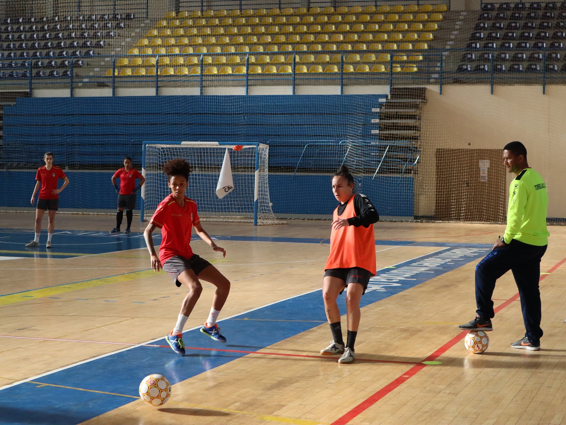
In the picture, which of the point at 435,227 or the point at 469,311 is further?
the point at 435,227

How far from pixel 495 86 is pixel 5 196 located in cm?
1861

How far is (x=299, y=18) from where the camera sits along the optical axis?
27.3m

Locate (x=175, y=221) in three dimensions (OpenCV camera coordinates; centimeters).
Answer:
(-95, 8, 594)

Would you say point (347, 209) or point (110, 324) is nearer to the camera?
point (347, 209)

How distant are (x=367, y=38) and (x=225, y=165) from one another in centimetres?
939

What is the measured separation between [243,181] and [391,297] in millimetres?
15033

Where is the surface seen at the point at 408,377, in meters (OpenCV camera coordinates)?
(0.96, 1.26, 5.08)

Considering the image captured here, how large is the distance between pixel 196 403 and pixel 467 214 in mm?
19858

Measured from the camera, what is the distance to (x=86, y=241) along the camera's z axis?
15.4 m

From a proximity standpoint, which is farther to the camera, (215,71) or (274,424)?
(215,71)

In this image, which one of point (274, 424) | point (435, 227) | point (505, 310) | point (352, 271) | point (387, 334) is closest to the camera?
point (274, 424)

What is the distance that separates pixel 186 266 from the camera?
589 centimetres

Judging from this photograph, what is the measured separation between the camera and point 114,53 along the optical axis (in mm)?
28211

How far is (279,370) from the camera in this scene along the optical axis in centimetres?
528

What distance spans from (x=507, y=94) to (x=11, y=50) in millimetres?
20735

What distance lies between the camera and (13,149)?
25.9 metres

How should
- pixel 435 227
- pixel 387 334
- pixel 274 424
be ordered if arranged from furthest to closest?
1. pixel 435 227
2. pixel 387 334
3. pixel 274 424

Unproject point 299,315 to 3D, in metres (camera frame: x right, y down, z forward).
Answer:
(0.19, 1.16, 7.53)

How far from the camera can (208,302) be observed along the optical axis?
8.20 m

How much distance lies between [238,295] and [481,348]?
3.80 metres

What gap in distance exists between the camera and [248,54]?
2560cm

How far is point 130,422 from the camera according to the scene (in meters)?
4.07
